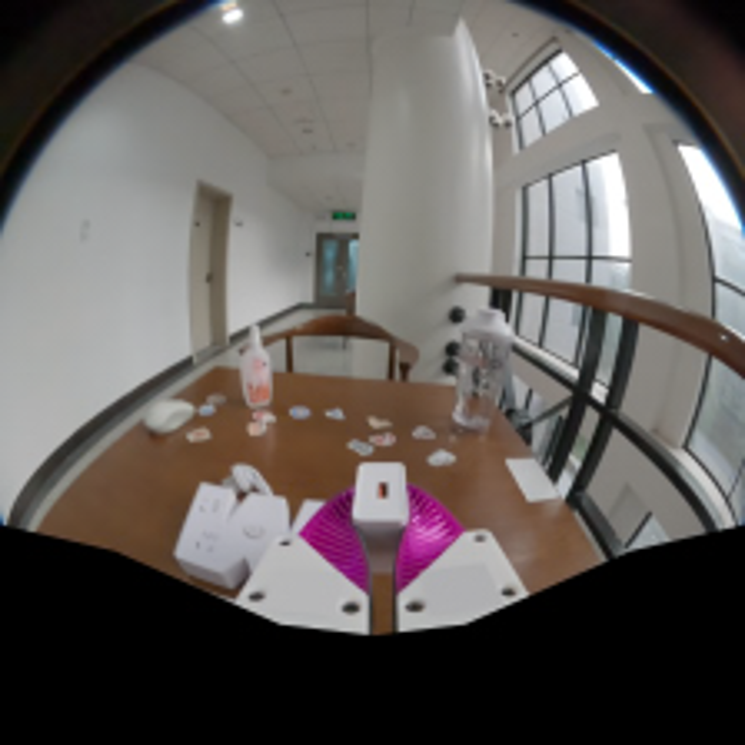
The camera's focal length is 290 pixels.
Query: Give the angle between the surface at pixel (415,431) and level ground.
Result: 0 degrees.
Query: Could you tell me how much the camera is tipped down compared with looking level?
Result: 19 degrees.
